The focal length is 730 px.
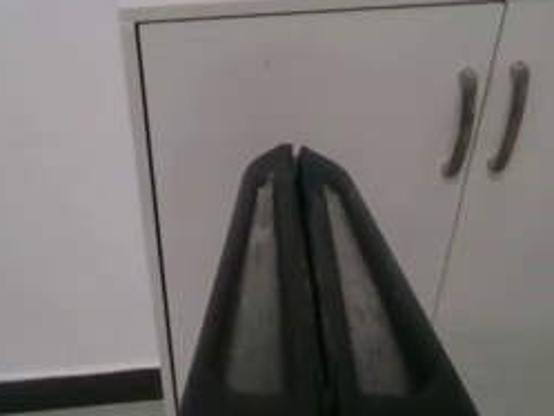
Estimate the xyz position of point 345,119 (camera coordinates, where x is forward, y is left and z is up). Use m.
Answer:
(0.469, -0.043, 0.057)

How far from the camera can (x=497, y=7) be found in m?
0.44

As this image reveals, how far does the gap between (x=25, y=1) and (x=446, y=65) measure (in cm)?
39.0

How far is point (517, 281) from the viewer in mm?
607

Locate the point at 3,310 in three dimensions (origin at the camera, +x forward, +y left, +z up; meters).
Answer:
(0.877, 0.335, -0.125)

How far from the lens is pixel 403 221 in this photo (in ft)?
1.77

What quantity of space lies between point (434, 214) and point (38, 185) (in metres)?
0.43

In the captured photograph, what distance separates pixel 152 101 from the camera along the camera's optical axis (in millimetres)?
428

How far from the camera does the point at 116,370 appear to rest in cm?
97.6

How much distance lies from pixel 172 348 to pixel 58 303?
0.36 m

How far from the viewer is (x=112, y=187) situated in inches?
31.07

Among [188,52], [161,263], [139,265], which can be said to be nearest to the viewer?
[188,52]

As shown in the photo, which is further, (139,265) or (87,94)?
(139,265)

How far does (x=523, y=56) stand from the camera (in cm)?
47.0

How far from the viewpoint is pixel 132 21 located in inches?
15.47

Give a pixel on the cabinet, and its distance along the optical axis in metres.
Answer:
(483, 58), 0.463 metres

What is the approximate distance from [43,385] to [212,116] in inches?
25.78

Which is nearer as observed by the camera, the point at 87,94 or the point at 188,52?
the point at 188,52
